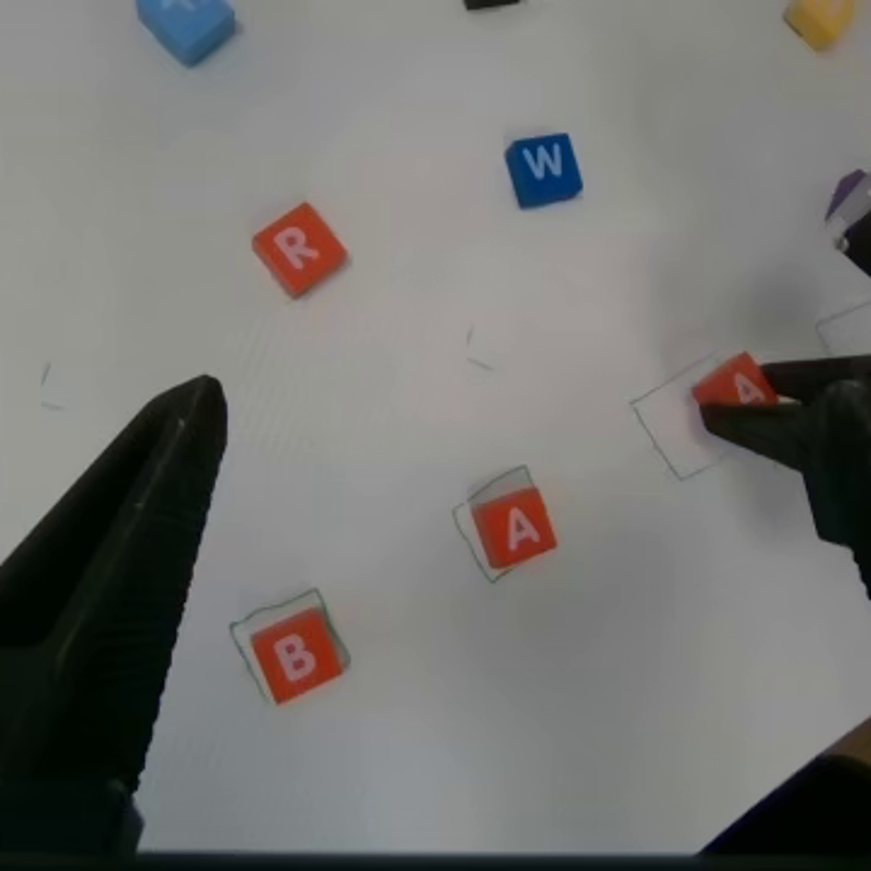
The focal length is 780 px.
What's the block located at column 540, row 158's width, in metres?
0.033
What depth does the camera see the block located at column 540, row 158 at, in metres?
0.376
